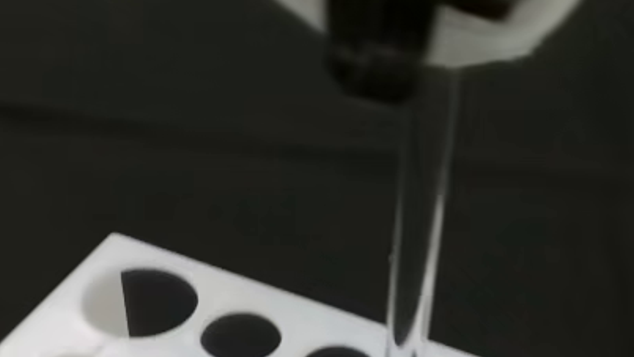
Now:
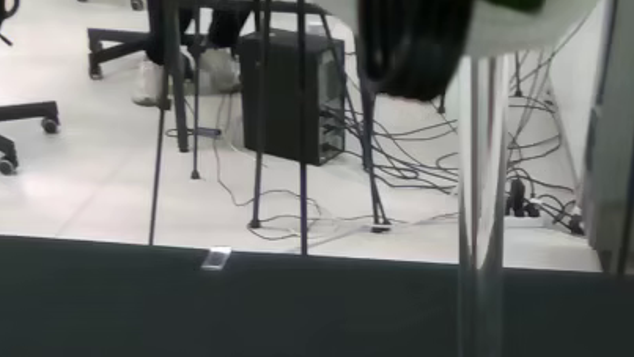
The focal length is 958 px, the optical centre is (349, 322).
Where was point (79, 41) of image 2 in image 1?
out of view
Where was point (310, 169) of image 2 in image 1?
out of view
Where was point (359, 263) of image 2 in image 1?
out of view
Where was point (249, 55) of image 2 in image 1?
out of view
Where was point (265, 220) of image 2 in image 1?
out of view
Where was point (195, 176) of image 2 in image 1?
out of view
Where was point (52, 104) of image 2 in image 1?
out of view
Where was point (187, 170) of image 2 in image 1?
out of view
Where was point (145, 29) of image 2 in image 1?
out of view
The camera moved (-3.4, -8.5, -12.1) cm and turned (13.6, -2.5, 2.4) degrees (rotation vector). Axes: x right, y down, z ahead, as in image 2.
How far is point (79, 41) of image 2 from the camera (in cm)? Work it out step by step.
Match in image 1: out of view, so can't triangulate
Estimated depth ≈ 432.0 cm
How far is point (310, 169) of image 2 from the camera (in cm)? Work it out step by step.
Match in image 1: out of view, so can't triangulate
Estimated depth ≈ 310.3 cm
